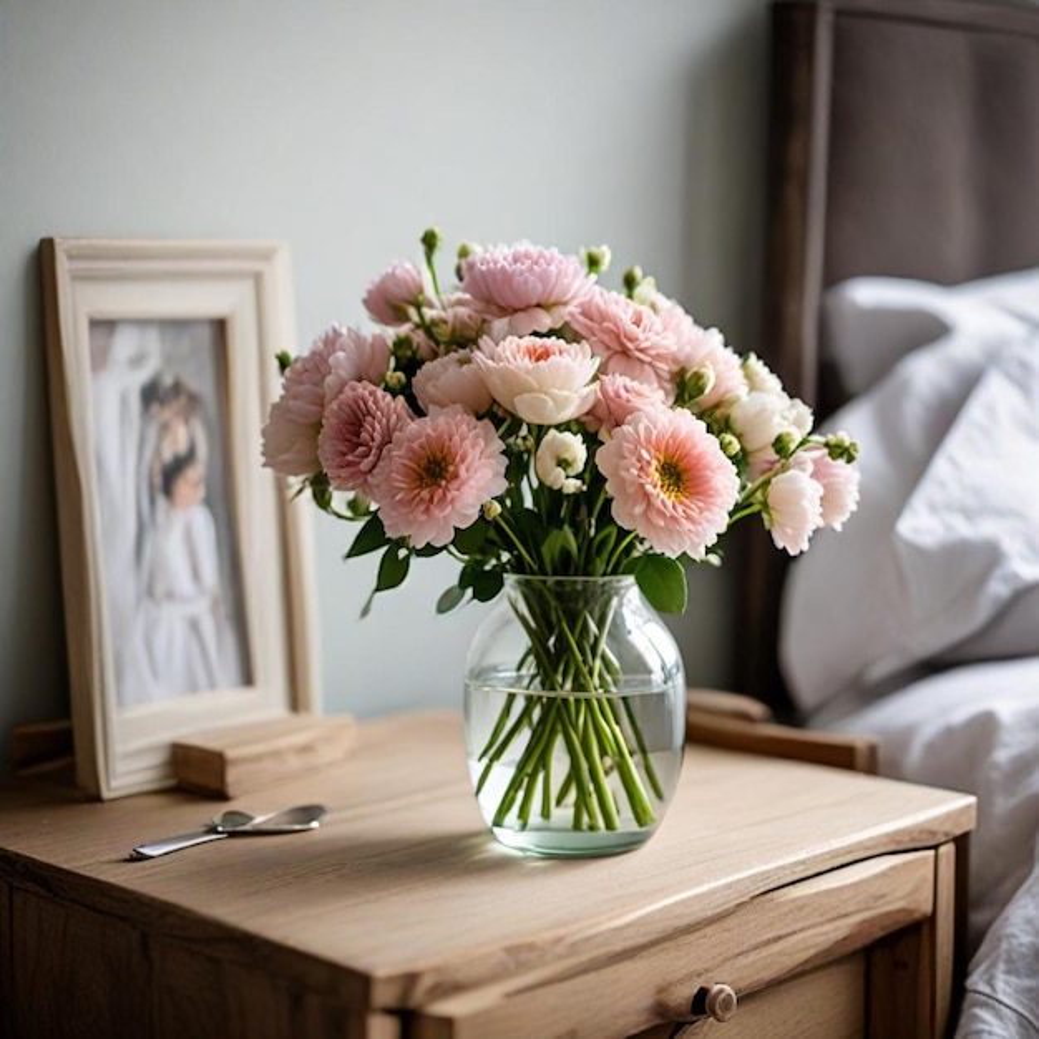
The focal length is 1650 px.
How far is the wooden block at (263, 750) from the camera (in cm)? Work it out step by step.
Edges: (174, 776), (357, 731)
Real size parallel to the image plane ≈ 15.7 cm
Size in pixels = √((357 − 174)² + (776 − 731)²) = 188 px
Depth = focal length × real size ÷ size in pixels = 1650 × 15.7 ÷ 188 = 137.8 cm
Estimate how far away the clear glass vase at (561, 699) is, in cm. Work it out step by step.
Edges: (573, 579), (573, 857)
Real size parallel to the image plane ≈ 20.3 cm
Size in pixels = 857 − 579 = 278 px
Depth = focal length × real size ÷ size in pixels = 1650 × 20.3 ÷ 278 = 120.5 cm
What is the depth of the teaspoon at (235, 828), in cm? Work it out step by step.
Edges: (131, 851), (326, 815)
Real size parallel to the image plane ≈ 14.9 cm
Size in pixels = √((326 − 131)² + (851 − 815)²) = 198 px
Depth = focal length × real size ÷ size in pixels = 1650 × 14.9 ÷ 198 = 124.2 cm
